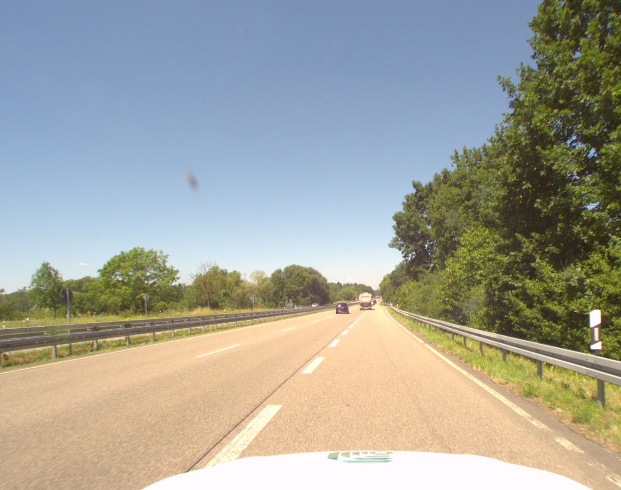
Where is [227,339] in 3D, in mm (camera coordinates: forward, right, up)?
(18992, -3810, -4420)

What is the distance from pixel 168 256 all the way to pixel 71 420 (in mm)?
51313

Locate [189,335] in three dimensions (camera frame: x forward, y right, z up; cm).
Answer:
(2243, -650, -495)

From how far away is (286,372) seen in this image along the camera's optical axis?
906cm

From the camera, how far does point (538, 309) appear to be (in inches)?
369

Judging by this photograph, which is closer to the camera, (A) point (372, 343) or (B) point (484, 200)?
(B) point (484, 200)

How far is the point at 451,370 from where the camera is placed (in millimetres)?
8543

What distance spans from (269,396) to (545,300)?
24.1 ft

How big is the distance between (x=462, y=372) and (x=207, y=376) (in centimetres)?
564

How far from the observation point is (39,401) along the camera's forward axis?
708 centimetres

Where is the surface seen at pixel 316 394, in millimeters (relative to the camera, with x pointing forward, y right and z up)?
(6786, 122, -2576)

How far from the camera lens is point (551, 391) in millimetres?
5439

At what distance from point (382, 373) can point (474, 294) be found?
326 inches

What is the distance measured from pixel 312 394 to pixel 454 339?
10.8 metres

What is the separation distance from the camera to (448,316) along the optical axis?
19304 millimetres

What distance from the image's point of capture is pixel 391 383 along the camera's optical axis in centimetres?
741

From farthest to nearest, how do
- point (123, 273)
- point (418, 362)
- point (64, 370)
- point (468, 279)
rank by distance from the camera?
point (123, 273) > point (468, 279) > point (64, 370) > point (418, 362)

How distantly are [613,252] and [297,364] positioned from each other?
764 centimetres

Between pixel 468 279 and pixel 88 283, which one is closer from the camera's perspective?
pixel 468 279

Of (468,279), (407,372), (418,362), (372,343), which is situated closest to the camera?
(407,372)

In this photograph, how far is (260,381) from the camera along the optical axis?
8093 mm

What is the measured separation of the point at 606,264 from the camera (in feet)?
26.8

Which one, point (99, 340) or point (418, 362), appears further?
point (99, 340)
